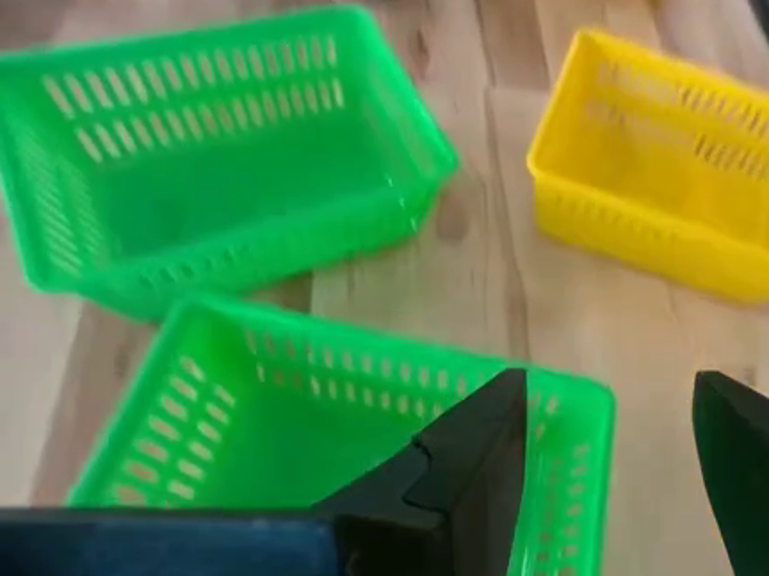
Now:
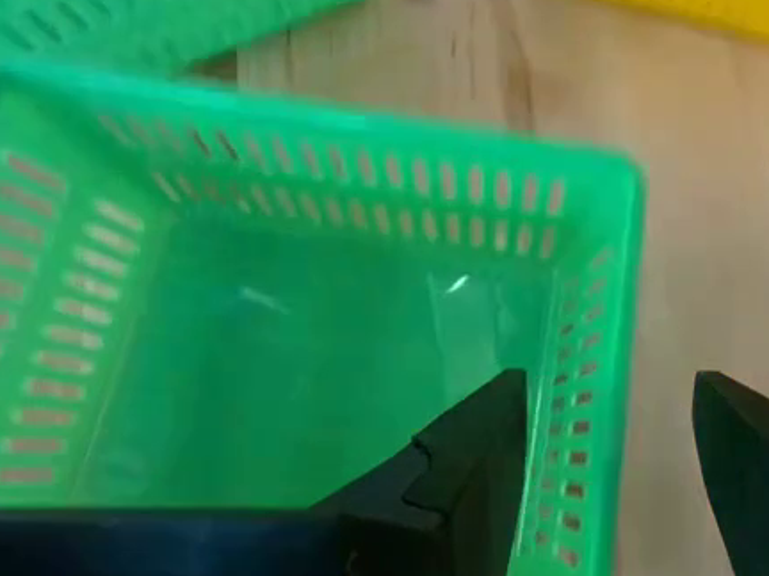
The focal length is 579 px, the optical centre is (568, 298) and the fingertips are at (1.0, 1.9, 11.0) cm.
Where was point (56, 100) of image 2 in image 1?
[224, 325]
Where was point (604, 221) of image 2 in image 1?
[583, 424]
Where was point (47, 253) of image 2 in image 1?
[184, 426]
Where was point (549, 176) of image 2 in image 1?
[548, 390]
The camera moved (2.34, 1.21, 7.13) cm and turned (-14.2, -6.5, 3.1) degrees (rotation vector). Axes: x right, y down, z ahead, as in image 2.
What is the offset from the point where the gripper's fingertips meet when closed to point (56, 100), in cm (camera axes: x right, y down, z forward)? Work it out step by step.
Match in image 1: (224, 325)
Lens distortion: small
Corrected for the turn = (224, 325) rotated by (14.2, 6.5, -3.1) degrees = (301, 199)
Parallax in x = 301 - 56 = 245 px
Pixels from centre = 301 - 568 = -267 px
Depth = (focal length · move right - pixels from centre · move ahead) / parallax = (579 · 2.34 - (-267) · 7.13) / 245 = (1354.86 - (-1903.71)) / 245 = 3258.57 / 245 = 13.3 cm
Right of the camera = (x - centre x) · depth / focal length = (56 - 568) · 13.3 / 579 = -11.8 cm
Down from the camera = (y - centre y) · depth / focal length = (100 - 298) · 13.3 / 579 = -4.5 cm
From the fingertips = (right, down, depth) - fingertips = (-11.8, -4.5, 13.3) - (1.0, 1.9, 11.0) = (-12.8, -6.4, 2.3) cm
Would closing now pinch that exact spot? no
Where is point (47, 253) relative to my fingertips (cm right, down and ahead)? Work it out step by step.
Match in image 1: (184, 426)
Lens distortion: small
Corrected for the turn = (184, 426) rotated by (14.2, 6.5, -3.1) degrees = (284, 294)
Parallax in x = 284 - 47 = 237 px
Pixels from centre = 284 - 568 = -284 px
Depth = (focal length · move right - pixels from centre · move ahead) / parallax = (579 · 2.34 - (-284) · 7.13) / 237 = (1354.86 - (-2024.92)) / 237 = 3379.78 / 237 = 14.3 cm
Right of the camera ≈ -13.1 cm
Down from the camera ≈ -1.1 cm
From the fingertips = (right, down, depth) - fingertips = (-13.1, -1.1, 14.3) - (1.0, 1.9, 11.0) = (-14.1, -3.0, 3.3) cm
Would closing now pinch that exact spot? no
